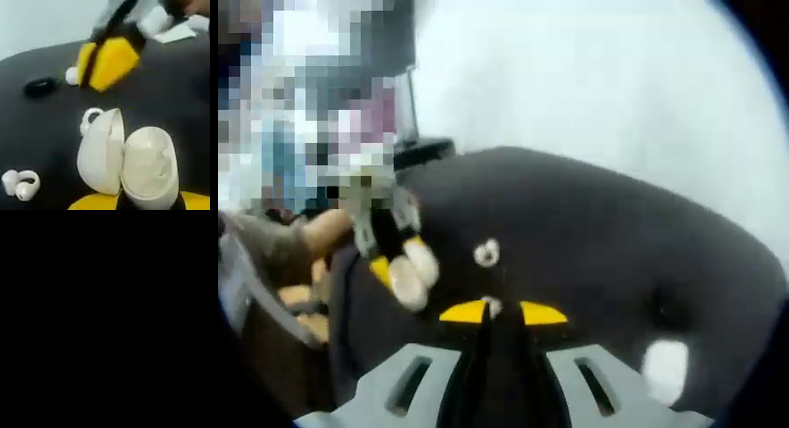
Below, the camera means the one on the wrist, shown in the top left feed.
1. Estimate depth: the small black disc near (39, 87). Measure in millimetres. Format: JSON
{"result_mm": 328}
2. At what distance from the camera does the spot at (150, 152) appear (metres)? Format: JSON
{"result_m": 0.103}
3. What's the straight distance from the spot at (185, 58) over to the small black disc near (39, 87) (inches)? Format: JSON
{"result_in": 9.5}
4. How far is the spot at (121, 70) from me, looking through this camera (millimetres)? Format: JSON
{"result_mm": 185}
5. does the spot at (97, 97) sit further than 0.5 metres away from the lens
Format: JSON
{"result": false}
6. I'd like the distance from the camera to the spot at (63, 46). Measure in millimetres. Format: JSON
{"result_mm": 661}
